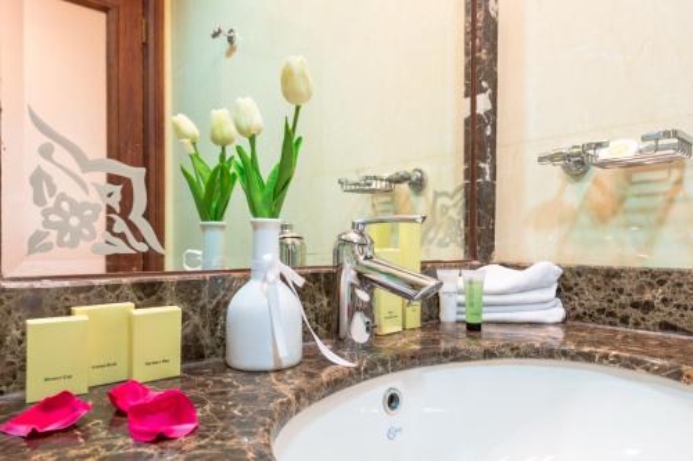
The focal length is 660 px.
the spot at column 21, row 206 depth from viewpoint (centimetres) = 62
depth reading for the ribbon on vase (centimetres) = 66
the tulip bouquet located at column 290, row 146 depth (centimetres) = 74
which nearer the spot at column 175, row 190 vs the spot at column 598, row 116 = spot at column 175, row 190
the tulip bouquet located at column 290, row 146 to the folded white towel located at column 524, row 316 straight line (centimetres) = 42
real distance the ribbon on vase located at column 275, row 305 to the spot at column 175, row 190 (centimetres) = 18
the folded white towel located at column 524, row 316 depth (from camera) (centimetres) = 91
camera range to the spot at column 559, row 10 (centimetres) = 99
